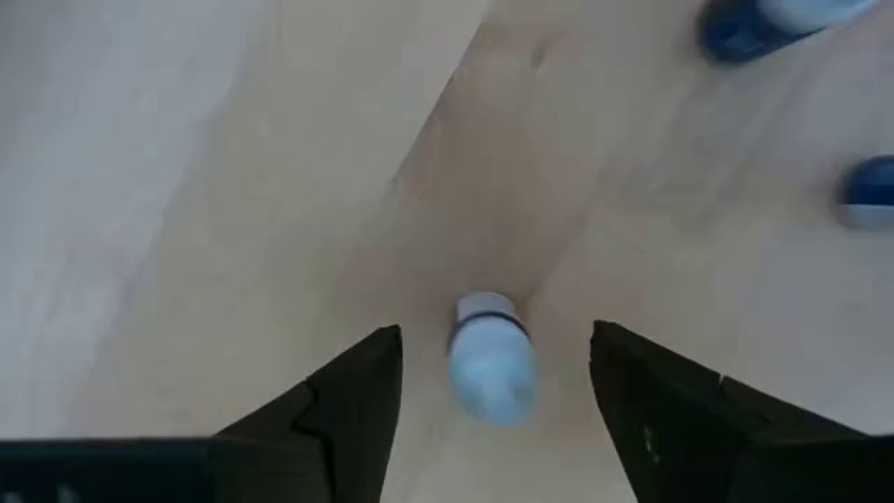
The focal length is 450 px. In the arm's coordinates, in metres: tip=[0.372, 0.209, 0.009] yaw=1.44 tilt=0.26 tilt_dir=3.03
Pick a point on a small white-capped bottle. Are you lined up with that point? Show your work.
Small white-capped bottle: pixel (488, 355)
Going straight down, the gripper lands at: (492, 335)
Offset right in the image ≈ -0.003 m
Offset up in the image ≈ 0.003 m
Image right, in the arm's axes = (cos(yaw), sin(yaw)) = (cos(1.44), sin(1.44)) = (0.130, 0.991)
Image up, in the arm's axes = (-sin(yaw), cos(yaw)) = (-0.991, 0.130)
Move = offset right × image right + offset up × image up = -0.003 × (0.130, 0.991) + 0.003 × (-0.991, 0.130) = (-0.003, -0.003) m
New position = tip + move = (0.372, 0.209) + (-0.003, -0.003) = (0.369, 0.206) m
Distance to move = √((-0.003)² + (-0.003)²) = 0.004 m
Lined up (within 0.02 m)? 0.004 < 0.02, so yes
